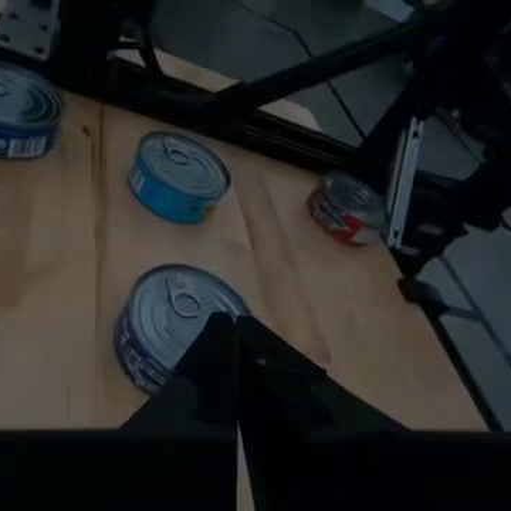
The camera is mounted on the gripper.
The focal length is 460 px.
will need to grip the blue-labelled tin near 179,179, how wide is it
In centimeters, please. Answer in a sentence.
A gripper closing on the blue-labelled tin near 179,179 needs an opening of about 7.7 cm.
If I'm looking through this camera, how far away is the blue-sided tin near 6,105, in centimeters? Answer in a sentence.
From where the picture was taken, the blue-sided tin near 6,105 is about 34.3 cm away.
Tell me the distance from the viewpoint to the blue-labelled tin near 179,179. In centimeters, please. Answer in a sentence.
The distance between the lens and the blue-labelled tin near 179,179 is 37.7 cm.
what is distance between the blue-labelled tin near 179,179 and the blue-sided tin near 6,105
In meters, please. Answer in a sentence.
The direct distance between the blue-labelled tin near 179,179 and the blue-sided tin near 6,105 works out to 0.142 m.
